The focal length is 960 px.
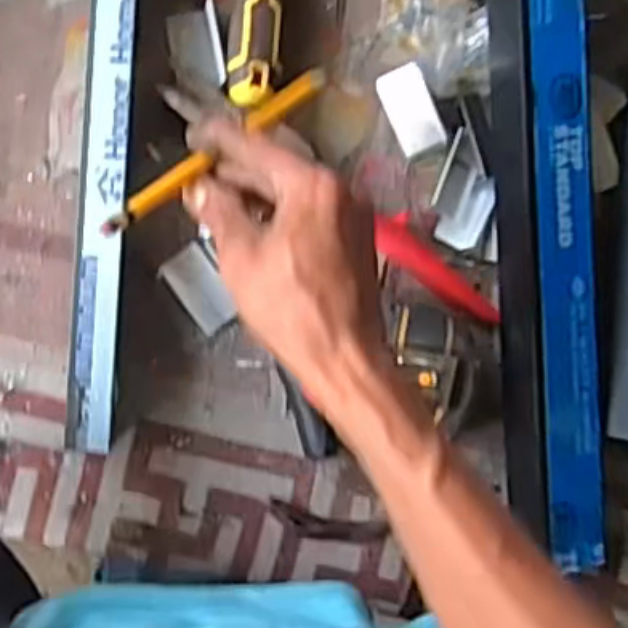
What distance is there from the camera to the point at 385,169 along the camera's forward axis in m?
0.575

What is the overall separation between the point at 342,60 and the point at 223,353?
0.188m

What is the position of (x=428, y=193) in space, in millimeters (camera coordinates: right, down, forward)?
(66, -71, 574)

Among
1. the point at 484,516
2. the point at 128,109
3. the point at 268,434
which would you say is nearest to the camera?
the point at 484,516

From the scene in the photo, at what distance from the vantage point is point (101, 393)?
1.648ft

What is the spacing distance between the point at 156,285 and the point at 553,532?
10.20 inches

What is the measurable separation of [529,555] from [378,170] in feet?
0.853

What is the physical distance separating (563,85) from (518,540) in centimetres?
26.6

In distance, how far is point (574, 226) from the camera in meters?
0.551

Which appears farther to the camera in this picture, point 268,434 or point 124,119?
point 268,434

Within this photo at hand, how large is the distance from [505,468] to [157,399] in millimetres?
204

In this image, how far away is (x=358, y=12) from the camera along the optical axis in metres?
0.568

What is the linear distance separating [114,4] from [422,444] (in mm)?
286

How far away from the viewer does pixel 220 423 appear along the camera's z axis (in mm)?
552

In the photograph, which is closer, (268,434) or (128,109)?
(128,109)

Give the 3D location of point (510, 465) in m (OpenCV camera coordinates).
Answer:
(0.108, 0.085, 0.561)

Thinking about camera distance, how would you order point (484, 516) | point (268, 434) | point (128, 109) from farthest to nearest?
point (268, 434) > point (128, 109) > point (484, 516)

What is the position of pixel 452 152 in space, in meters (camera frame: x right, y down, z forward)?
(0.079, -0.094, 0.568)

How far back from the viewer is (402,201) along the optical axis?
577mm

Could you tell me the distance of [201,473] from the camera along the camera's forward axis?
547 mm

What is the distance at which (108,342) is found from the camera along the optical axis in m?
0.502

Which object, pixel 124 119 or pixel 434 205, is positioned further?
pixel 434 205

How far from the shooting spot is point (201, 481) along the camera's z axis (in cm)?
54.7
